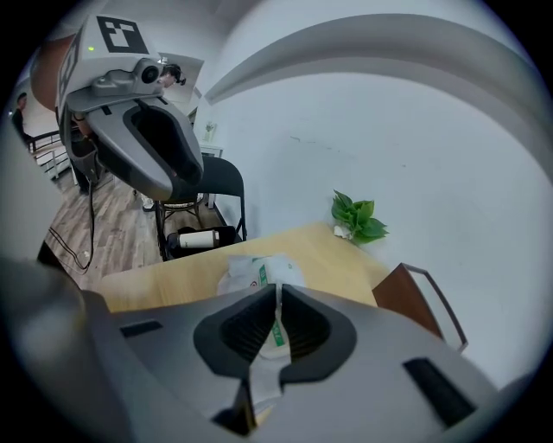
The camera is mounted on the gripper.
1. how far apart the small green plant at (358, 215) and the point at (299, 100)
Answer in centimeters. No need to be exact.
61
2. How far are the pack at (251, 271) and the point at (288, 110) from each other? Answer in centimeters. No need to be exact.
77
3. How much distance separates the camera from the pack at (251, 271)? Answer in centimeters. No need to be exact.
17
